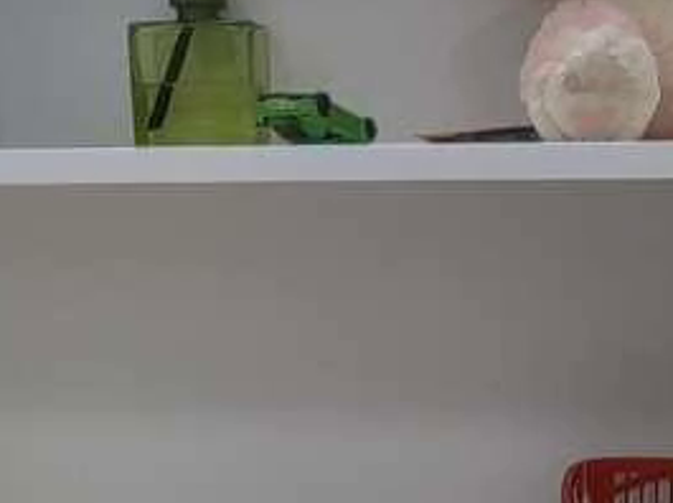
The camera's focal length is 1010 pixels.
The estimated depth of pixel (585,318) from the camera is 0.724 meters.
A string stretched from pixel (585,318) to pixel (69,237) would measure 0.400 meters.
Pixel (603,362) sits 0.725 meters from the camera.
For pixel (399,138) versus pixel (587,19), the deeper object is pixel (399,138).
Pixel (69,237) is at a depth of 0.797 meters.
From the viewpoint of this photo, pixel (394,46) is 0.734 meters away.
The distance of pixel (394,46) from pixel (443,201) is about 0.117 meters.
